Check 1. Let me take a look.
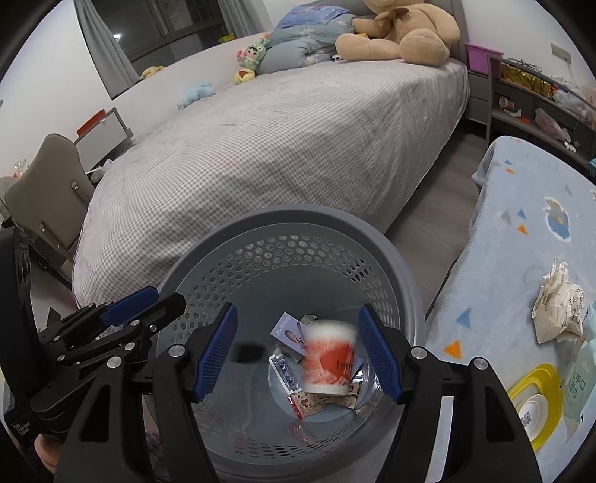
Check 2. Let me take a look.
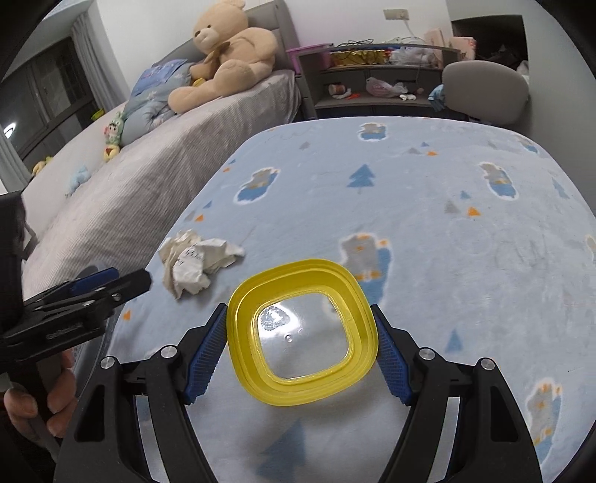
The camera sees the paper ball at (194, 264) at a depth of 201 millimetres.
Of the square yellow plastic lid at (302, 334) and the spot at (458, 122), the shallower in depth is the square yellow plastic lid at (302, 334).
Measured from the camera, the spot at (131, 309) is 228 millimetres away.
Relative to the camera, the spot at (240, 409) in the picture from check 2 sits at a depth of 134 millimetres.
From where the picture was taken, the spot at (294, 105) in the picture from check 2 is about 1199 millimetres away.
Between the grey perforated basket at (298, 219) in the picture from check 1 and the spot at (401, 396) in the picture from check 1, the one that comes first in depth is the spot at (401, 396) in the picture from check 1.
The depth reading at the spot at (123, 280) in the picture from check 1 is 236 millimetres.
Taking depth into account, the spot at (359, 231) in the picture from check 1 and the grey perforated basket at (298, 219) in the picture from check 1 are 75 millimetres apart.
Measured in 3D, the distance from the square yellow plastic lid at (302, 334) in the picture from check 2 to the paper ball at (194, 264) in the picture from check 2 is 119 millimetres.
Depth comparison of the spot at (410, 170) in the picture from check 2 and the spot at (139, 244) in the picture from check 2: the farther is the spot at (139, 244) in the picture from check 2.
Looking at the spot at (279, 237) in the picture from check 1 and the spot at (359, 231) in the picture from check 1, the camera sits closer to the spot at (359, 231) in the picture from check 1.
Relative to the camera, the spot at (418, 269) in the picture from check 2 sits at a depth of 173 millimetres.
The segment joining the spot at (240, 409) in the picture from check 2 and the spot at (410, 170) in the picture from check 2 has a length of 315 millimetres.
